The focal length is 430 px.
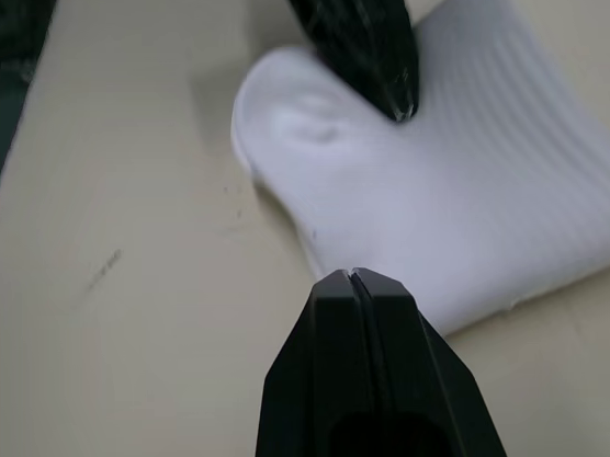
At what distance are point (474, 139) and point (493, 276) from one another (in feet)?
0.148

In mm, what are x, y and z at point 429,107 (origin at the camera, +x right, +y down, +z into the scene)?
(40, -39, 138)

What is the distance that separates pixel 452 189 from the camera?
120 mm

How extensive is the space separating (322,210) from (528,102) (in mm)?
71

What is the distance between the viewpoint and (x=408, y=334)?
67 mm

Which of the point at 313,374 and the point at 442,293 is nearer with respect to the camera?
the point at 313,374

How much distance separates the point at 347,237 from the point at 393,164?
0.028 meters

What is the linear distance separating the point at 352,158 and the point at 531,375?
7.5 cm

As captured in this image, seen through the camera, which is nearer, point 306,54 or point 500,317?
point 500,317

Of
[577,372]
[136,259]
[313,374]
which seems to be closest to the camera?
[313,374]

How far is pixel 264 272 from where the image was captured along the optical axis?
0.124 meters

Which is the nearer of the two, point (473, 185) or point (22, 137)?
point (473, 185)

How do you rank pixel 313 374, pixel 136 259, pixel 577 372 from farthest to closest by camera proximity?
1. pixel 136 259
2. pixel 577 372
3. pixel 313 374

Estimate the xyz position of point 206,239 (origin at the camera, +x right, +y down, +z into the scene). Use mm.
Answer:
(-30, 3, 132)

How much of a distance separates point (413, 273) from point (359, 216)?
0.073ft

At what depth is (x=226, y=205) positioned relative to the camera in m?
0.138

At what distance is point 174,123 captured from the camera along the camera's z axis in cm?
16.1

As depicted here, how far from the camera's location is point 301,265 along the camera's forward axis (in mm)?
124

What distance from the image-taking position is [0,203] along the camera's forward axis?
146 mm

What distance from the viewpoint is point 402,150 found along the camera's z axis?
0.130 m

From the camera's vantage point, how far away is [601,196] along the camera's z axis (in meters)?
0.109

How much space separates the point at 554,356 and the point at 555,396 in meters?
0.010

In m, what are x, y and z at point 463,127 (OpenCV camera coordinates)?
(0.048, -0.031, 0.130)
